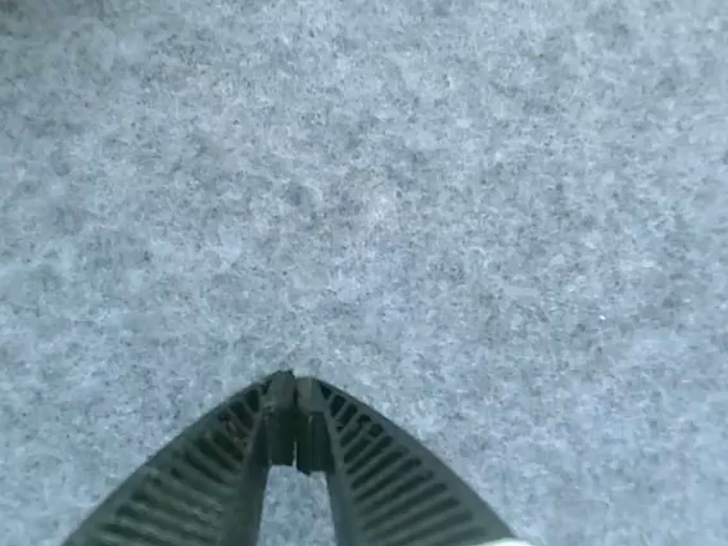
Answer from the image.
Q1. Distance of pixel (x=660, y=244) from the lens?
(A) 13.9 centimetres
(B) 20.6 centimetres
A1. A

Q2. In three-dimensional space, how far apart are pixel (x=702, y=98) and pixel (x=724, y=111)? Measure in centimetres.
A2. 0.6 centimetres

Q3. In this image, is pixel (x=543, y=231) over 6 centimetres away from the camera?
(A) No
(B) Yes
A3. B

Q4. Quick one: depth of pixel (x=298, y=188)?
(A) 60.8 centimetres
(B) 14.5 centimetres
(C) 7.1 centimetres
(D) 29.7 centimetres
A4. B

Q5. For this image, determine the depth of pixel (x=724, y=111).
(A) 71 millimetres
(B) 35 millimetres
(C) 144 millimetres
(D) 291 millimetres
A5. C

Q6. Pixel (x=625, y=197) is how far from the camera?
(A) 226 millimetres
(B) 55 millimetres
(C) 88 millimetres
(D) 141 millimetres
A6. D

